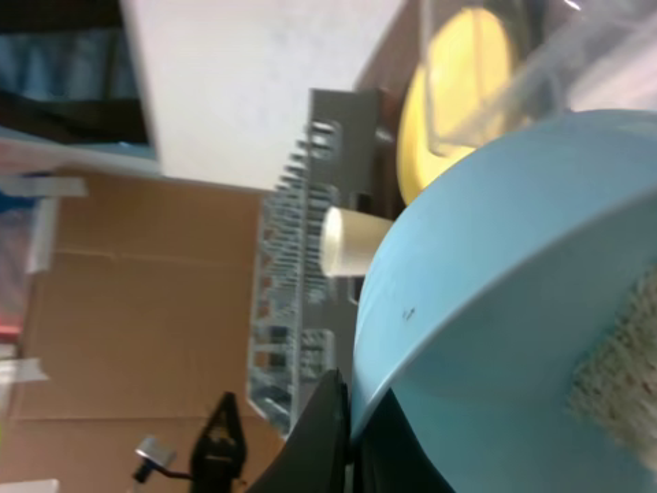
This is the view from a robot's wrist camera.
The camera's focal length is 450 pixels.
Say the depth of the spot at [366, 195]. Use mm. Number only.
597

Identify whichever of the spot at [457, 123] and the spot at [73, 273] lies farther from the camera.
spot at [73, 273]

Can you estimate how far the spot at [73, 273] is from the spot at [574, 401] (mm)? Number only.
1164

